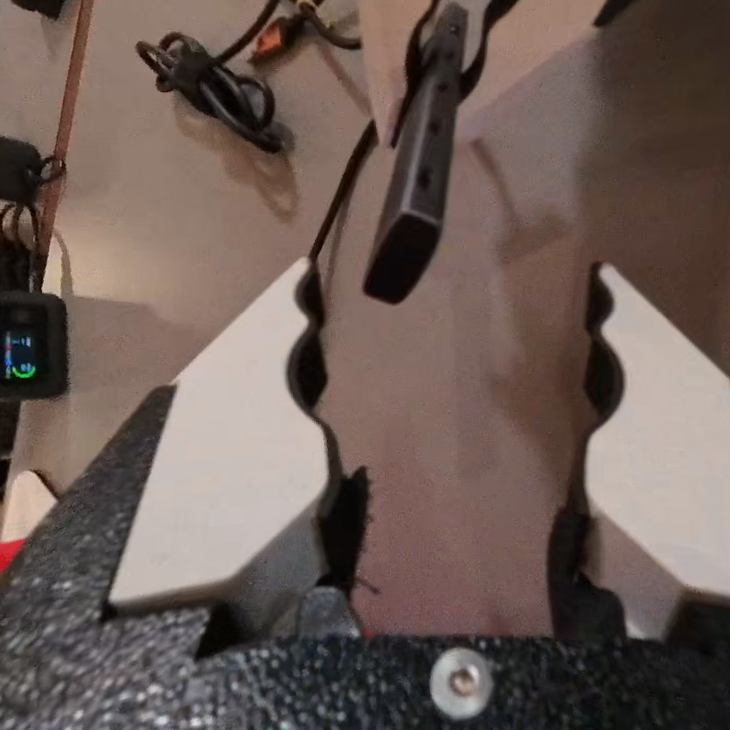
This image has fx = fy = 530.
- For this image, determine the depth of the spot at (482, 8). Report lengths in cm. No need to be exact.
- Around 20 cm.
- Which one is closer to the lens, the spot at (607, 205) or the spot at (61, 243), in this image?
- The spot at (607, 205) is nearer the lens.
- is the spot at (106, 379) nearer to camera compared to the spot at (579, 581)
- no
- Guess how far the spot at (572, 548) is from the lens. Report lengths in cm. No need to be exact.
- Close to 19 cm.
